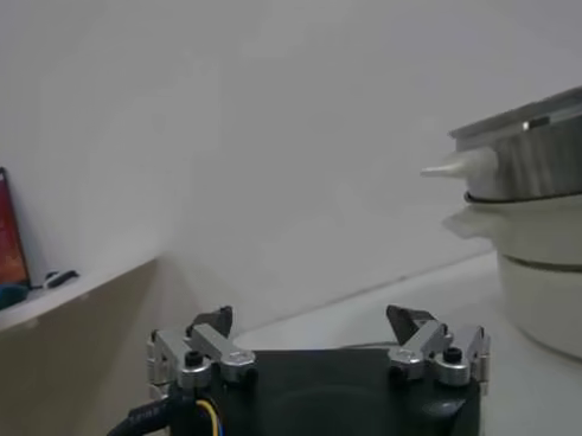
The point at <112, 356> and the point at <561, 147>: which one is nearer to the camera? point at <561, 147>
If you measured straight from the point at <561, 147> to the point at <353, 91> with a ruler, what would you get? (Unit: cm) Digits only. 44.0
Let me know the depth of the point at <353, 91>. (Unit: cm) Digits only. 67.4
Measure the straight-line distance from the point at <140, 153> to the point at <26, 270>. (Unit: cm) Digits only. 32.0
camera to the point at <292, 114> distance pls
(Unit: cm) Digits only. 68.5
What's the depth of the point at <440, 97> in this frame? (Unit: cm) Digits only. 66.5
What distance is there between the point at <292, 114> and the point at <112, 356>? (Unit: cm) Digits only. 57.5
